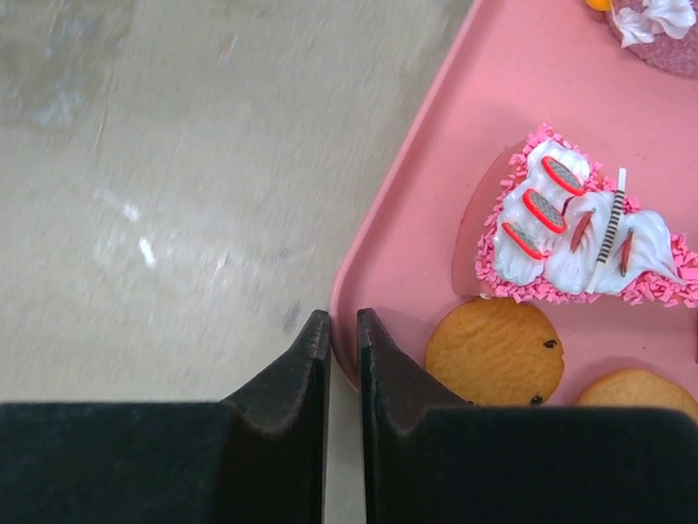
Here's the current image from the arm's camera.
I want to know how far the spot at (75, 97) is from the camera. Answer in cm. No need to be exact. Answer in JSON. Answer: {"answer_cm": 16}
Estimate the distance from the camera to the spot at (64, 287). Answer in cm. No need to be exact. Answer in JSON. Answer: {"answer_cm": 16}
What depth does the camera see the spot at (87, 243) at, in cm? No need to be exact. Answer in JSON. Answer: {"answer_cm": 16}
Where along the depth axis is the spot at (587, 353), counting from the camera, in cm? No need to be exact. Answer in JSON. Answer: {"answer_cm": 15}
